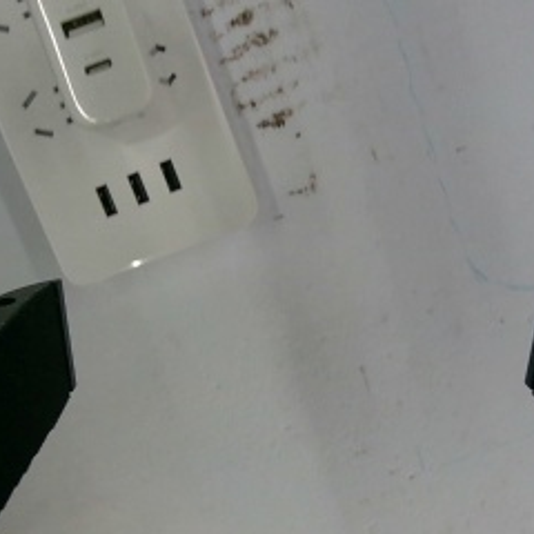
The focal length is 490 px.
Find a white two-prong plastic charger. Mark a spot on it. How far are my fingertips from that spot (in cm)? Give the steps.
Where the fingertips would meet: at (284, 294), depth ≈ 11.2 cm
White two-prong plastic charger: at (92, 65), depth ≈ 18.7 cm
Ahead = object depth - fingertip depth = 18.7 - 11.2 = 7.5 cm
Right of the fingertips ≈ -6.8 cm
Down from the fingertips ≈ -8.4 cm
Straight-line distance = sqrt(ahead^2 + right^2 + down^2) = sqrt(7.5^2 + (-6.8)^2 + (-8.4)^2) = 13.2 cm
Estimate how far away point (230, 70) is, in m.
0.213
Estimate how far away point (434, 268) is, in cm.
22.7
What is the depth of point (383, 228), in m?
0.224
